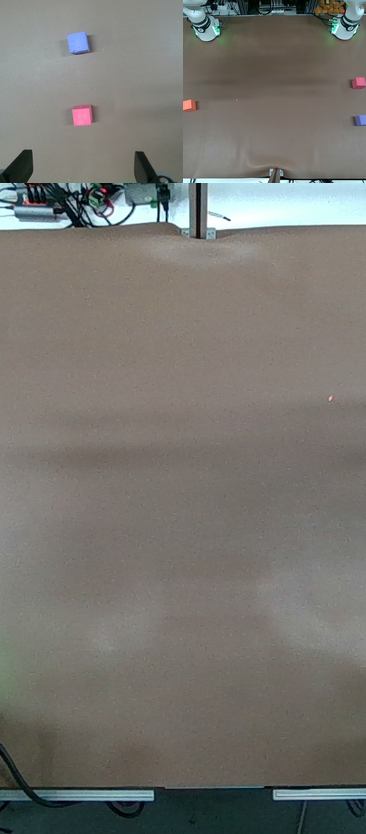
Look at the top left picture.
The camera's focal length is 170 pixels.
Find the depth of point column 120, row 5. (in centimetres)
Roughly 59.5 centimetres from the viewpoint.
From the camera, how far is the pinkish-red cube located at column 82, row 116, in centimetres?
It's roughly 59.1 centimetres from the lens.
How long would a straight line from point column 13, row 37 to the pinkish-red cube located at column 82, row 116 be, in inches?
I get 14.9 inches.
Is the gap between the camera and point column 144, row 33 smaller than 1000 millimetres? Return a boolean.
True
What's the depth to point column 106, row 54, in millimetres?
Somewhere near 619 millimetres.
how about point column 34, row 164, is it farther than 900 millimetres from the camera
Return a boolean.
False
